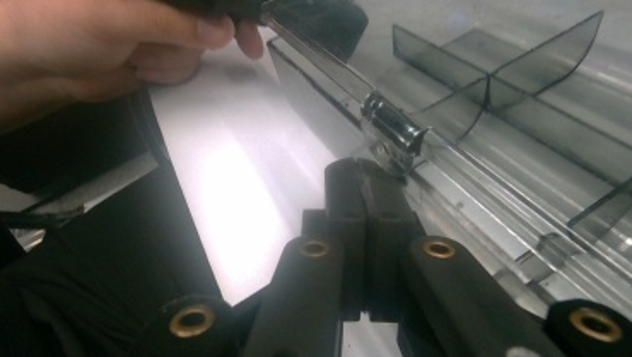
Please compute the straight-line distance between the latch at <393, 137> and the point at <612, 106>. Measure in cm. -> 11.5
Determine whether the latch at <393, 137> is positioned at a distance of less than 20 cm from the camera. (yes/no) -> yes
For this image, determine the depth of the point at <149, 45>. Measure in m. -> 0.204
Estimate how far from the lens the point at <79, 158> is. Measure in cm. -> 110.1
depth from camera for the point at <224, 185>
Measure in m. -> 0.167
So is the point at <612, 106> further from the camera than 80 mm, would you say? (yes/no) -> yes
